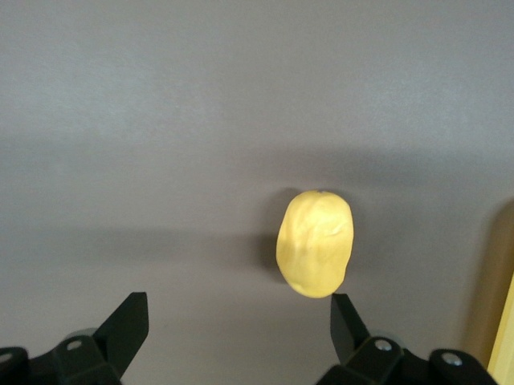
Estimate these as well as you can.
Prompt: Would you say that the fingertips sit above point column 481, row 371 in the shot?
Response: Yes.

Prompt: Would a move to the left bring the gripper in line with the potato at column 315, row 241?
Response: No.

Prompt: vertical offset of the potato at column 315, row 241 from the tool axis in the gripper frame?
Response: 2.6 centimetres up.

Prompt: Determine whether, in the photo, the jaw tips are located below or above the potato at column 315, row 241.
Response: Below.

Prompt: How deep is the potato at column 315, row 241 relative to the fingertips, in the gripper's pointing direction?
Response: 5.5 centimetres.

